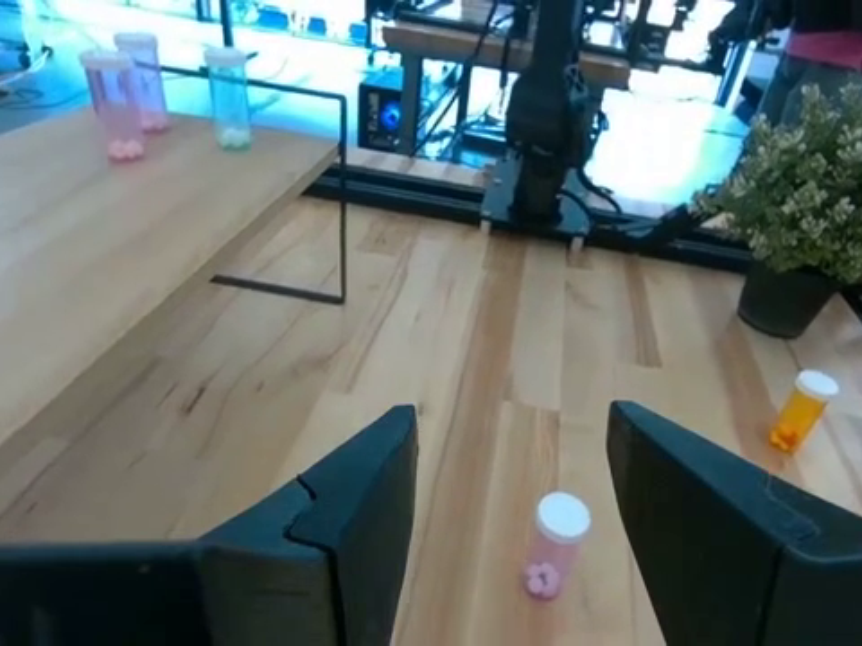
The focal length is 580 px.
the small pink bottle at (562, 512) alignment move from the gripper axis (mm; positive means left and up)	(-41, -129)
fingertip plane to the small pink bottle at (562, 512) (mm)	144
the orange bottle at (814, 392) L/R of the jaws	right
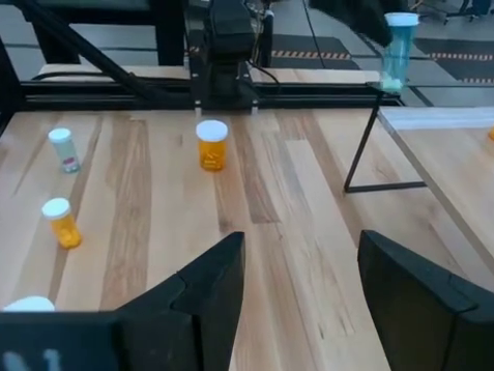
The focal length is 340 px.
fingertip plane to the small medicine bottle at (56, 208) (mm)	231
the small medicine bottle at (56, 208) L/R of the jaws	left
